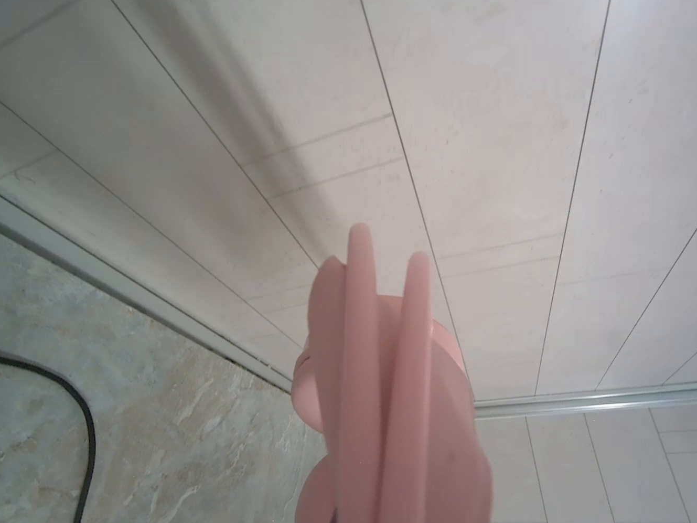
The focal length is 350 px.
> I'm trying to tell which is farther from the camera, point <27, 351> or point <559, 284>.
A: point <559, 284> B: point <27, 351>
A
> Work out how far point <130, 364> is from the camera's viewpoint.
A: 760 mm B: 3043 mm C: 380 mm D: 1521 mm
C
> Which one is more distant from the lens: point <146, 164> or point <633, 508>?
A: point <633, 508> B: point <146, 164>
A
> What's the depth of point <360, 214> in this frame?
A: 344 mm B: 839 mm C: 220 mm D: 537 mm
A
> What's the distance from my viewpoint to point <210, 86>?
A: 254 mm B: 770 mm C: 442 mm
A
> What's the as-the-crow-flies distance from point <633, 508> to point <559, 284>?
A: 545 mm B: 1117 mm
A
> For the log: distance between point <360, 214> and point <146, 164>?
A: 82 mm B: 184 mm C: 123 mm D: 55 mm
B
